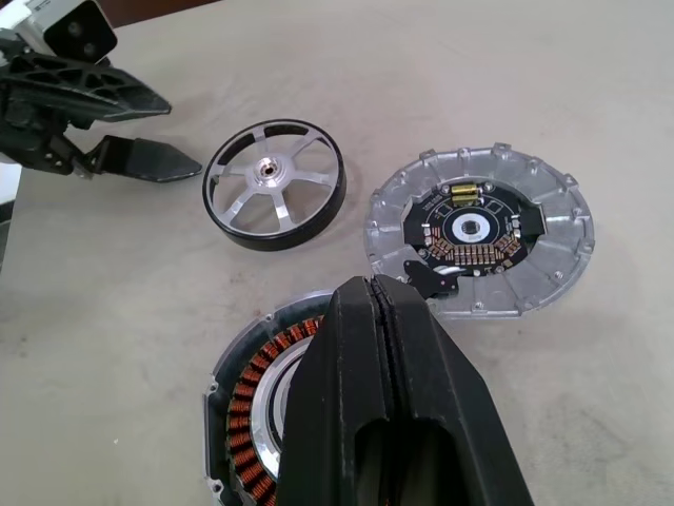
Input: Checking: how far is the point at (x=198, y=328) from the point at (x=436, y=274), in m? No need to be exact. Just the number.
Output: 0.11
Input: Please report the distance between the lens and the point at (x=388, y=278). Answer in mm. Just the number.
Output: 95
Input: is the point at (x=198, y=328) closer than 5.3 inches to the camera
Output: No
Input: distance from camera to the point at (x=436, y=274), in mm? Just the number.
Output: 162
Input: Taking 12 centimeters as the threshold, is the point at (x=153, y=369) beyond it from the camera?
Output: Yes
